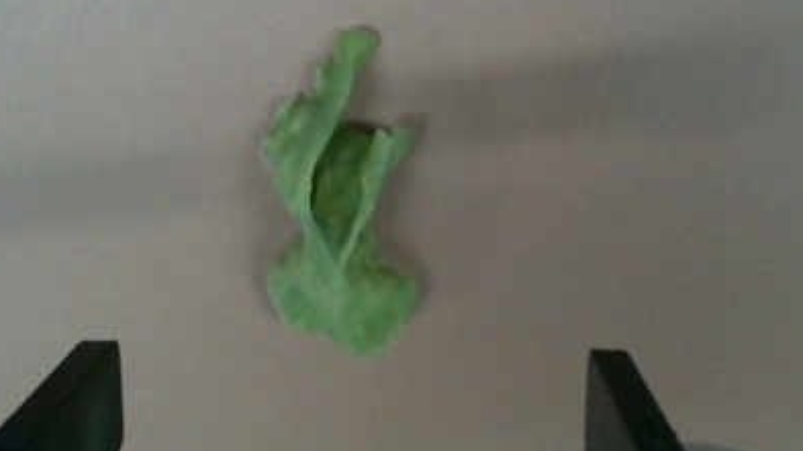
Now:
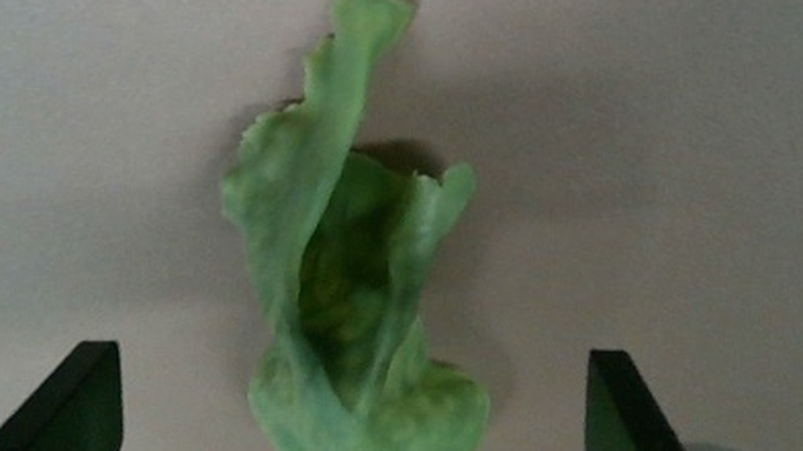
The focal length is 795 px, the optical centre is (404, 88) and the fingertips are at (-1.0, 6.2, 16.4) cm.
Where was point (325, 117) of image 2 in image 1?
[328, 98]
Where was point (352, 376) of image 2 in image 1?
[337, 243]
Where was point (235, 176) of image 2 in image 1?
[273, 133]
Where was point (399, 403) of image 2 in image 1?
[362, 270]
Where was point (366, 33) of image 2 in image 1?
[353, 53]
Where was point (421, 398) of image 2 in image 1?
[375, 273]
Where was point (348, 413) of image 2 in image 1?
[334, 262]
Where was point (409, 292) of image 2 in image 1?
[372, 196]
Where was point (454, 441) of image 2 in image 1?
[394, 300]
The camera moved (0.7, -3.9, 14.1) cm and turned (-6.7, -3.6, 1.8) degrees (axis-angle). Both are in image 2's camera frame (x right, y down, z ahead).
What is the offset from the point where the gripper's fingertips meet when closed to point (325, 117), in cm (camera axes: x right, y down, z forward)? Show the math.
In image 1: (328, 98)
Lens distortion: small
Without the rotation = (328, 98) rotated by (6.7, 3.6, -1.8) degrees = (377, 6)
Shift in y = 6 - 117 = -111 px
Pixels from centre = 6 - 88 = -82 px
Depth = (focal length * move down - pixels from centre * move ahead) / shift = (795 * (-3.9) - (-82) * 14.1) / (-111) = (-3100.5 - (-1156.2)) / (-111) = -1944.3 / (-111) = 17.5 cm
Right of the camera = (x - centre x) * depth / focal length = (325 - 404) * 17.5 / 795 = -1.7 cm
Down from the camera = (y - centre y) * depth / focal length = (117 - 88) * 17.5 / 795 = 0.6 cm
From the fingertips = (right, down, depth) - fingertips = (-1.7, 0.6, 17.5) - (-1.0, 6.2, 16.4) = (-0.7, -5.6, 1.1) cm
Is that point where the fingertips would close? no
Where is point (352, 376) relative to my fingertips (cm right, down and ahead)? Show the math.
In image 1: (337, 243)
Lens distortion: small
Without the rotation = (337, 243) rotated by (6.7, 3.6, -1.8) degrees = (391, 149)
Shift in y = 149 - 376 = -227 px
Pixels from centre = 149 - 88 = 61 px
Depth = (focal length * move down - pixels from centre * move ahead) / shift = (795 * (-3.9) - 61 * 14.1) / (-227) = (-3100.5 - 860.1) / (-227) = -3960.6 / (-227) = 17.4 cm
Right of the camera = (x - centre x) * depth / focal length = (352 - 404) * 17.4 / 795 = -1.1 cm
Down from the camera = (y - centre y) * depth / focal length = (376 - 88) * 17.4 / 795 = 6.3 cm
From the fingertips = (right, down, depth) - fingertips = (-1.1, 6.3, 17.4) - (-1.0, 6.2, 16.4) = (-0.1, 0.1, 1.0) cm
Is that point where the fingertips would close? maybe
